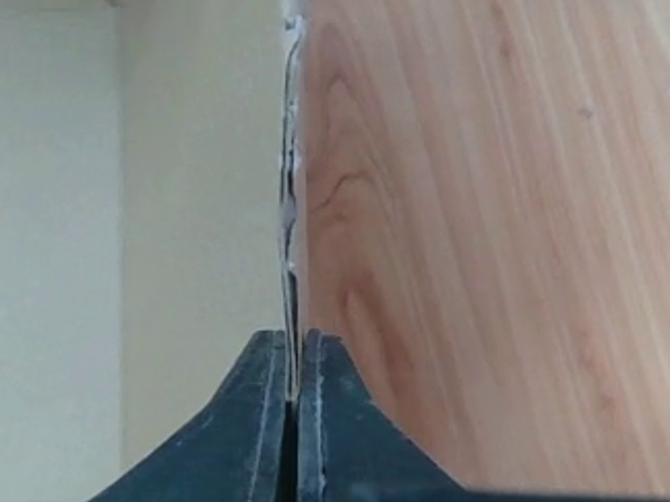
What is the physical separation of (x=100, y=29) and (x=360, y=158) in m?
0.116

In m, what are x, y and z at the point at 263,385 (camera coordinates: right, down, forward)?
(-0.009, 0.017, 0.115)

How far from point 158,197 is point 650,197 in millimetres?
192

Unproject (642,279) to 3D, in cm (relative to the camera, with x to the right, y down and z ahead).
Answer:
(12.0, 1.1, 35.4)

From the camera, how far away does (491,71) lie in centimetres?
35.6

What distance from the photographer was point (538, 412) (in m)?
0.354

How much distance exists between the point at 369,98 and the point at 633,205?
11.3 centimetres

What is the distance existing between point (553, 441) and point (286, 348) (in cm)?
24.5

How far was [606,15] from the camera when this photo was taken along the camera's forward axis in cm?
35.6

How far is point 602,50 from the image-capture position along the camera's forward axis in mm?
355

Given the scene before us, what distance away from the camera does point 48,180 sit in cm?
35.1

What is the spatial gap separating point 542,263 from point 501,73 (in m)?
0.077

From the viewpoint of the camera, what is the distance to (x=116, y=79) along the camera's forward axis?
0.352 meters

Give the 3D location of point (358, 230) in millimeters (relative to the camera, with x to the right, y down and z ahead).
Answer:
(9, -8, 357)

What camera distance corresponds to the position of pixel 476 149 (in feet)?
1.168

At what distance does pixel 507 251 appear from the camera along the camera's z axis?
1.166ft

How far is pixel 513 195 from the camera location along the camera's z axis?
1.166 ft

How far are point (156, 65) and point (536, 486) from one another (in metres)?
0.220
